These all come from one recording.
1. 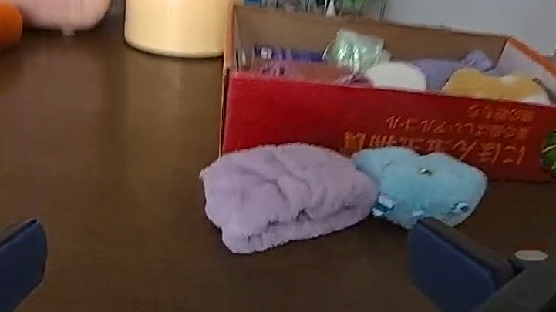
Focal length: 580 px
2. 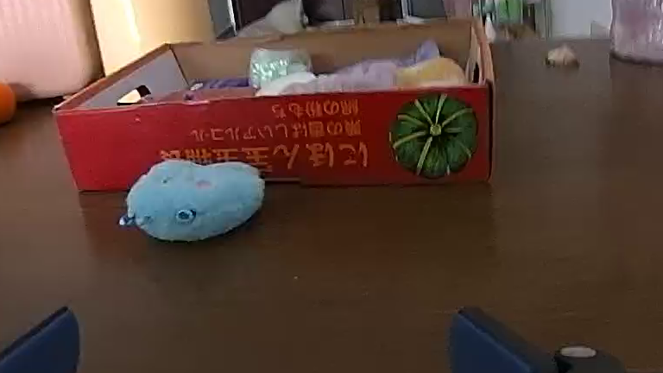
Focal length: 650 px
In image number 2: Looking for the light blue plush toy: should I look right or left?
left

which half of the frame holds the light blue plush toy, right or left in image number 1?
right

